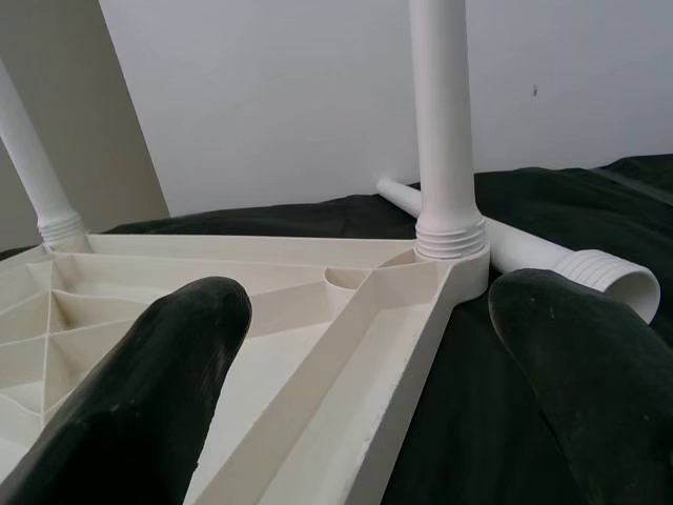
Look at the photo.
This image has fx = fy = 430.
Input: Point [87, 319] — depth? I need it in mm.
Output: 336
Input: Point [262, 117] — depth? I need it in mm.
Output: 552
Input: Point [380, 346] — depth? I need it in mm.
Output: 243
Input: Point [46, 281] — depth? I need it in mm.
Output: 435
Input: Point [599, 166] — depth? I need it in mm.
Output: 501
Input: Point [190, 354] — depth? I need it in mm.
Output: 71
